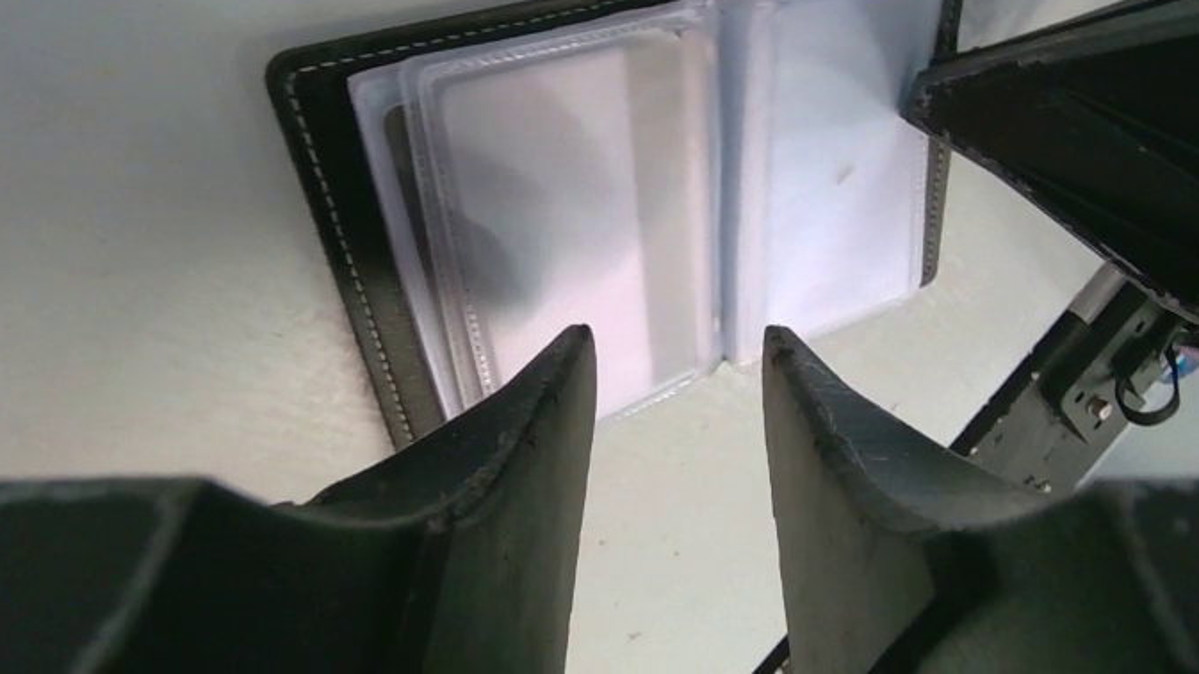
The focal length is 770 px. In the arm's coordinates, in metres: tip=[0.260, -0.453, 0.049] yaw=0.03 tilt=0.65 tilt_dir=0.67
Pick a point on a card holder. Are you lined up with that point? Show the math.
Card holder: pixel (626, 157)
Where the gripper would land if it went straight down: (608, 273)
Error right in the image ≈ 0.006 m
Error up in the image ≈ 0.026 m
Image right, in the arm's axes = (cos(yaw), sin(yaw)) = (cos(0.03), sin(0.03)) = (1.000, 0.030)
Image up, in the arm's axes = (-sin(yaw), cos(yaw)) = (-0.030, 1.000)
Move = error right * image right + error up * image up = 0.006 * (1.000, 0.030) + 0.026 * (-0.030, 1.000) = (0.005, 0.026) m
New position = tip + move = (0.260, -0.453) + (0.005, 0.026) = (0.265, -0.427) m
Length of the move = sqrt(0.005^2 + 0.026^2) = 0.026 m
Lined up (within 0.02 m)? 0.026 >= 0.02, so no
